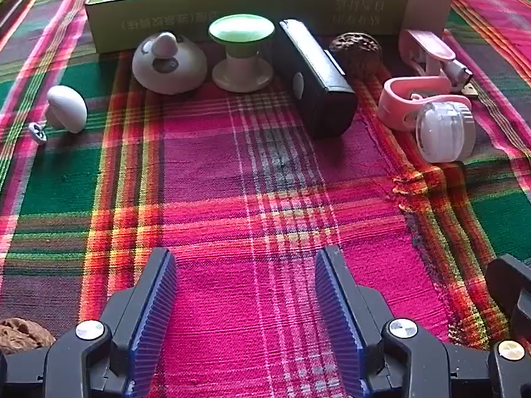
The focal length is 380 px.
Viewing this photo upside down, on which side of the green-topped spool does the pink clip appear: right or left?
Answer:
left
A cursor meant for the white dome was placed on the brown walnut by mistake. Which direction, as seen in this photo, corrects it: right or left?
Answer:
right
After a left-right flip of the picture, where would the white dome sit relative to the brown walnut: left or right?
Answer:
left
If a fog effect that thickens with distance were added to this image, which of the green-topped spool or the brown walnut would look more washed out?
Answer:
the green-topped spool
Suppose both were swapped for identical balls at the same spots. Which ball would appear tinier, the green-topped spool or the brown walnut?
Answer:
the green-topped spool
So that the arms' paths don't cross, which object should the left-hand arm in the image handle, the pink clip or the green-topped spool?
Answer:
the green-topped spool
